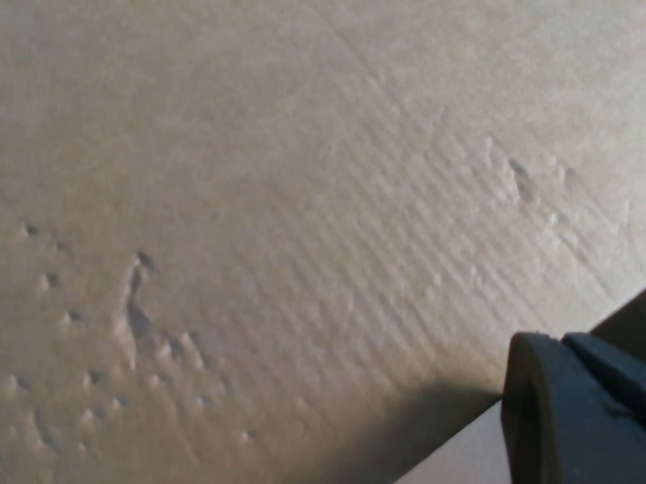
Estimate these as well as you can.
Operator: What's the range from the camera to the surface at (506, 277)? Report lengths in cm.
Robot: The camera is 13.5 centimetres from the surface at (506, 277).
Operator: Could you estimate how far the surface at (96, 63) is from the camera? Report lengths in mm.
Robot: The camera is 139 millimetres from the surface at (96, 63).
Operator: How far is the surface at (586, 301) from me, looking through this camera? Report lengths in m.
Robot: Maybe 0.137 metres.
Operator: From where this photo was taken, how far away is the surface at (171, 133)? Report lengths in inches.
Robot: Its depth is about 5.3 inches.
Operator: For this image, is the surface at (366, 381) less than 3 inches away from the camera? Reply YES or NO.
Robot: NO
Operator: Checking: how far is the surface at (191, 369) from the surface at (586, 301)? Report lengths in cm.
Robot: Estimated: 8.7 centimetres.
